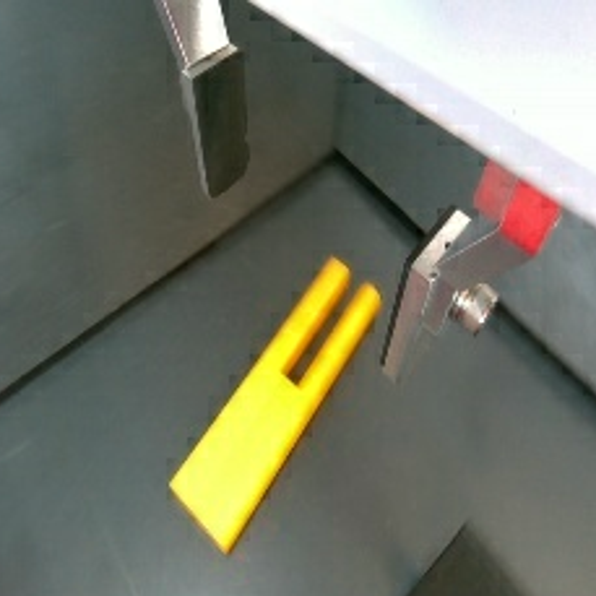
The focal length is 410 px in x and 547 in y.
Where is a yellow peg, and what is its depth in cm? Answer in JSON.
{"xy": [225, 477], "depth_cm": 20.9}
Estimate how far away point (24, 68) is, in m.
0.227
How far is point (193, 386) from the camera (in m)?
0.248
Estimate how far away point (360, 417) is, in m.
0.241
